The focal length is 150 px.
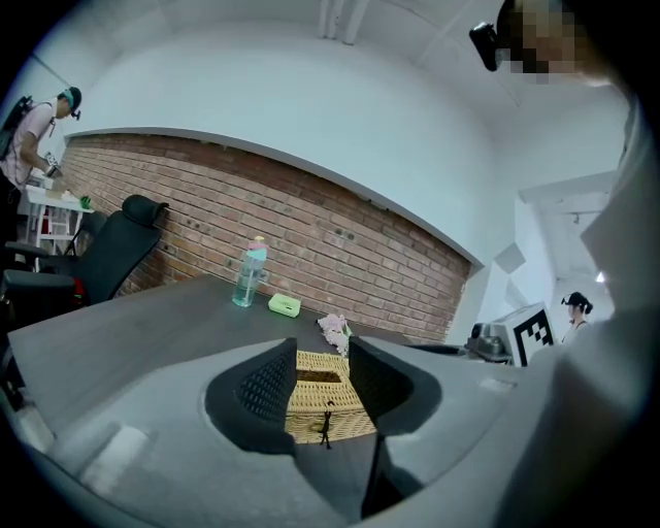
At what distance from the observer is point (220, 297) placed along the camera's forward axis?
1.737ft

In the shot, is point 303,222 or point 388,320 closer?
point 303,222

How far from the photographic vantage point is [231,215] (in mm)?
715

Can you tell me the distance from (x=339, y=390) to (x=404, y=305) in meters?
0.862

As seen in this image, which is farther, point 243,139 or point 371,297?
point 371,297

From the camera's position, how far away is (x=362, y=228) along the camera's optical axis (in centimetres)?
84.3

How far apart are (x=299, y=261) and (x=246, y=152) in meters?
0.686

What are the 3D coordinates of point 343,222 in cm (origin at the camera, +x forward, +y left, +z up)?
(82.2, -8.1, 21.5)

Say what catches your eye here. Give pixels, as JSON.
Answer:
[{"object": "box", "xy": [321, 397]}]

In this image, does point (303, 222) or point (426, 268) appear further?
point (426, 268)

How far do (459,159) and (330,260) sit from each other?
120.6cm

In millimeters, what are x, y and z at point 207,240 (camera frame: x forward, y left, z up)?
(698, 638, 112)

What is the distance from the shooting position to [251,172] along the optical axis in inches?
28.20

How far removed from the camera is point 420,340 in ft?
3.184

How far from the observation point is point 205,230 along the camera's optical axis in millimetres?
692

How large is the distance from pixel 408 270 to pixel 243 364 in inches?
39.60

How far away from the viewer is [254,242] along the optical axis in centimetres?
54.1

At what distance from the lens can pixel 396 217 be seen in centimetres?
87.6
